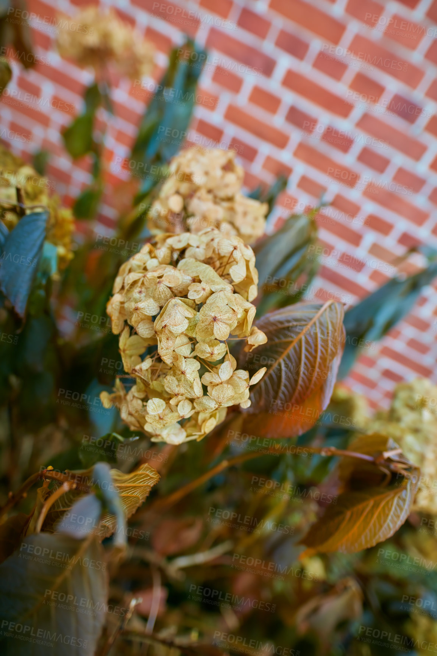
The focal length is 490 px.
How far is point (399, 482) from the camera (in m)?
0.64
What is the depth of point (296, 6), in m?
1.29
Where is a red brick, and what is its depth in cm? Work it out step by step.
Pixel: (386, 61)
Endpoints: (351, 41), (420, 80)
Size in pixels = √((420 - 351)² + (80 - 41)²) = 79 px
Real size ≈ 21.0 cm
Depth = focal length · real size / size in pixels = 490 · 21.0 / 79 = 130.3 cm
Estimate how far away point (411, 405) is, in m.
0.88
